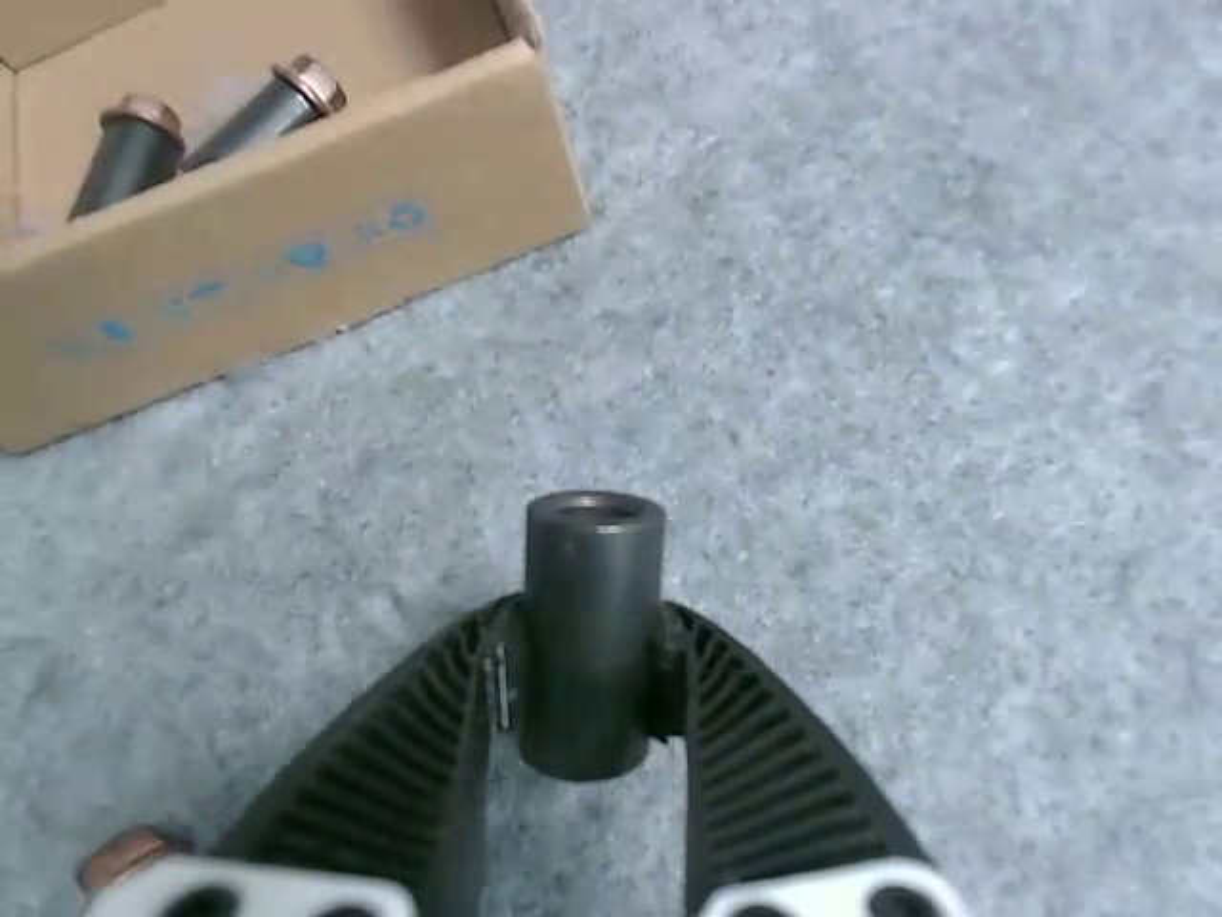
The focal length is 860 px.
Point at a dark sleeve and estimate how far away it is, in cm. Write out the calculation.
Pixel: (587, 574)
Edges: (585, 781), (596, 492)
Span in pixels = sqrt((596 - 585)^2 + (781 - 492)^2) = 289 px
Actual span ≈ 3.8 cm
Depth = focal length * actual span / span in pixels = 860 * 3.8 / 289 = 11.3 cm
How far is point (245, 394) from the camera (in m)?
0.204
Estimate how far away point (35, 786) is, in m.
0.171
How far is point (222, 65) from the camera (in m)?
0.252
